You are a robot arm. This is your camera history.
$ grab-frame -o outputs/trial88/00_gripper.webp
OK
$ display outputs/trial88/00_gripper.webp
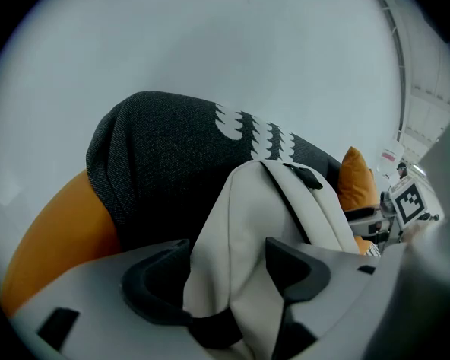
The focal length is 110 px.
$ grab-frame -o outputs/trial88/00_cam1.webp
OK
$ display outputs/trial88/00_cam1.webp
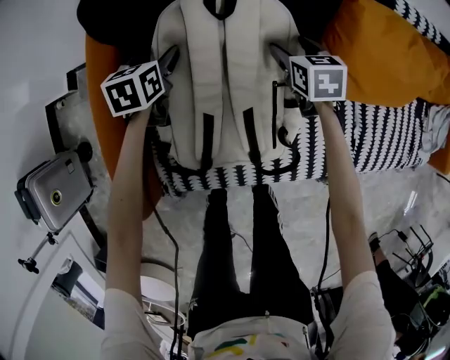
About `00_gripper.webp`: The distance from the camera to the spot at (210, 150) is 16.1 cm.
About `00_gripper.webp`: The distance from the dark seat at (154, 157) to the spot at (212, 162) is 7.9 cm.
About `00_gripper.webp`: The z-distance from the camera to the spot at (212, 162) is 16.1 cm.
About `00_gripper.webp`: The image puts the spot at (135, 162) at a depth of 12.6 cm.
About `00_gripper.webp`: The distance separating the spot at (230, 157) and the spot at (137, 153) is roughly 12.9 cm.
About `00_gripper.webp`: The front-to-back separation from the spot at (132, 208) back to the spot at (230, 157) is 4.9 cm.
